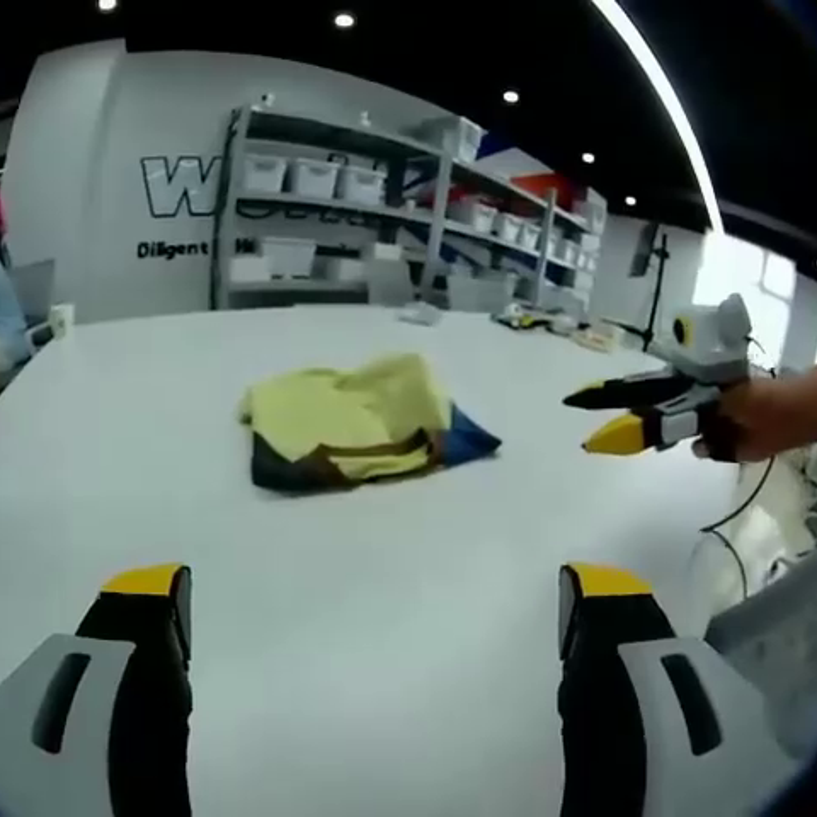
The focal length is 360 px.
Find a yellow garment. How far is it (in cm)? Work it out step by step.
Position in the image: (378, 404)
Endpoints: (262, 437), (449, 405)
Apparent size = sqrt((449 - 262)^2 + (437 - 405)^2) = 190 px
True size: about 21.2 cm
Distance = focal length * true size / apparent size = 360 * 21.2 / 190 = 40.2 cm
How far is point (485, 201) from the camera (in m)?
3.330
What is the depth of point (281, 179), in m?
1.800
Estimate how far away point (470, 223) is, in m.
2.744
